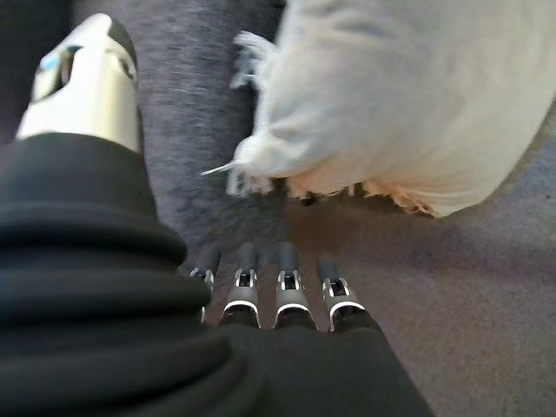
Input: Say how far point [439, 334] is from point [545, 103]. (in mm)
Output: 364 mm
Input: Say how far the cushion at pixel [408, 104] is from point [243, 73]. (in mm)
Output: 151 mm
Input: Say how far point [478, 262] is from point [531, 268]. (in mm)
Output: 58 mm
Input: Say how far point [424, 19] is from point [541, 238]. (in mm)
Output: 359 mm
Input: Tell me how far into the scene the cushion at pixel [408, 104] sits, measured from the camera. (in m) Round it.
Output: 0.23 m
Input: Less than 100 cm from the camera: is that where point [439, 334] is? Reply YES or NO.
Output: YES
